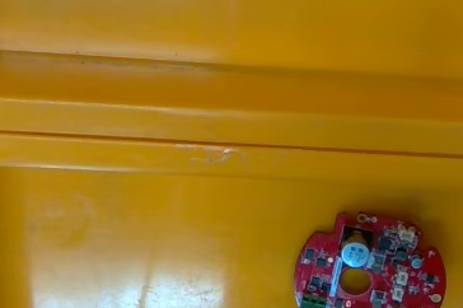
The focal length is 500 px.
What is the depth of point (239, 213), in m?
0.29
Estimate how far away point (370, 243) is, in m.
0.29
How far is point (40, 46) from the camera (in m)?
0.26
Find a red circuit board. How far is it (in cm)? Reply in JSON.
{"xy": [406, 281], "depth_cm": 29.6}
